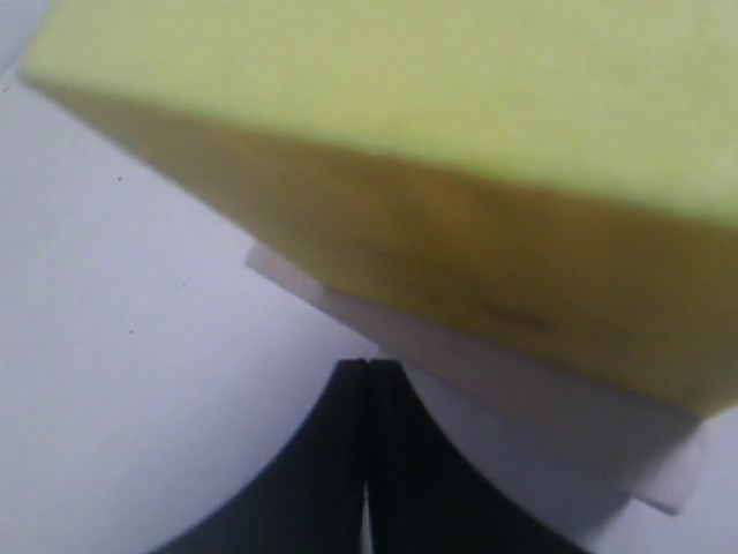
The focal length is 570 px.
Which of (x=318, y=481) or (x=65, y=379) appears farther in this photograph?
(x=65, y=379)

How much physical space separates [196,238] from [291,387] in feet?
0.232

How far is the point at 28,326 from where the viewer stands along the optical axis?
224 millimetres

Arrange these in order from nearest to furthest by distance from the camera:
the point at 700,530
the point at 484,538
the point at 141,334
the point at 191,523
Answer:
the point at 484,538 → the point at 700,530 → the point at 191,523 → the point at 141,334

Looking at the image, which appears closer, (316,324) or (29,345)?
(316,324)

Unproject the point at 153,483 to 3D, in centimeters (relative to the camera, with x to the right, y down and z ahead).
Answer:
(-6.7, 7.3, 18.1)

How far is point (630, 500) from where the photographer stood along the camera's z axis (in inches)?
5.41

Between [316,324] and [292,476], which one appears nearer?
[292,476]

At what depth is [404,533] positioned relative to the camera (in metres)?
0.061

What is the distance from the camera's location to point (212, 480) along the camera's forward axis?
0.574 ft

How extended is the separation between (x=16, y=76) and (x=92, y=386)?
187 mm

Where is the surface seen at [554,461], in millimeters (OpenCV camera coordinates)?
(48, 53, 146)

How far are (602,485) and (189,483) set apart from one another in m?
0.119

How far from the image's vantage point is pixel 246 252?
202 millimetres

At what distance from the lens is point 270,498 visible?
0.069 metres

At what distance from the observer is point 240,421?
0.587 feet

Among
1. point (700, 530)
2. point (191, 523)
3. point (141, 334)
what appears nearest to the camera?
point (700, 530)

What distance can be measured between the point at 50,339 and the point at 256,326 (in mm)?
89

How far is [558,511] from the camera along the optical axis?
14.1 centimetres

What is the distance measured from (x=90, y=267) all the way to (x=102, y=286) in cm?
1.2

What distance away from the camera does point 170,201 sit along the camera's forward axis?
223 mm

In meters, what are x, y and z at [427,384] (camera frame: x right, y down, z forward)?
(0.017, 0.038, 0.163)
